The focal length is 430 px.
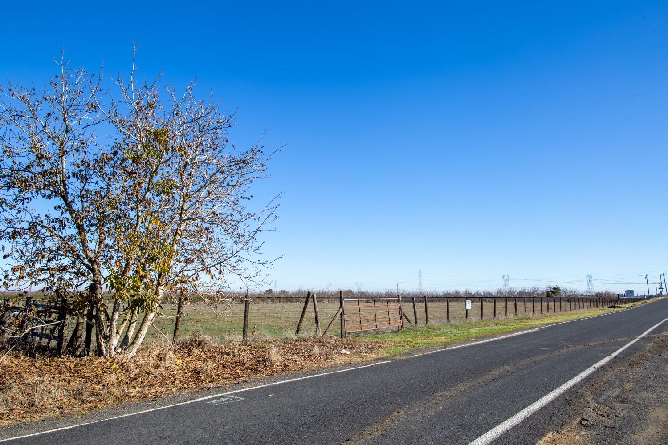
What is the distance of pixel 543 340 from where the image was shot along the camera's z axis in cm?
1590

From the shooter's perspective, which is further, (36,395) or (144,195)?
(144,195)

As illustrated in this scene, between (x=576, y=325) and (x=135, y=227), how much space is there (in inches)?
910

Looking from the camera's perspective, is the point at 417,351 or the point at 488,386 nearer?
the point at 488,386

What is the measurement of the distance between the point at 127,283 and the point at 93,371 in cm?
194

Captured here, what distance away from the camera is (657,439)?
5168mm

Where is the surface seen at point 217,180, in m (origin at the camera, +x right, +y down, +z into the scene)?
(-3.33, -1.20, 12.30)

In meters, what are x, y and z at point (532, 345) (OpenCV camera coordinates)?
(6.53, 4.06, 14.13)

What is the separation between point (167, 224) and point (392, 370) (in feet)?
22.0

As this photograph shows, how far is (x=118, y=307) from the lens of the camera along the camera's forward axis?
10.7m

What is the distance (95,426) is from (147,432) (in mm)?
1000

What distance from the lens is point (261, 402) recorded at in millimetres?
7180

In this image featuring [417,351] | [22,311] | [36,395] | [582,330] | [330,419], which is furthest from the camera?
[582,330]

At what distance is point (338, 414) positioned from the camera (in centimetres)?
630

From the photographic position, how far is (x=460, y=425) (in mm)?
5660

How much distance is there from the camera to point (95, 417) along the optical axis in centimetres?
654

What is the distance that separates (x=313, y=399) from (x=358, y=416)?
50.2 inches

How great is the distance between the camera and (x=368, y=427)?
18.6 ft

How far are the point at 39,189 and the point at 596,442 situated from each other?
11498mm

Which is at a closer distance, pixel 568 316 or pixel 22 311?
pixel 22 311

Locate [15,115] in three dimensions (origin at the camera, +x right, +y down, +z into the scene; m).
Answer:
(-7.23, -2.42, 9.77)

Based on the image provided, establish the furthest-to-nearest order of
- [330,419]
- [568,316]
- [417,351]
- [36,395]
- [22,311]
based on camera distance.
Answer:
[568,316]
[417,351]
[22,311]
[36,395]
[330,419]

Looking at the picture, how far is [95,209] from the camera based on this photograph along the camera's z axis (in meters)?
10.1
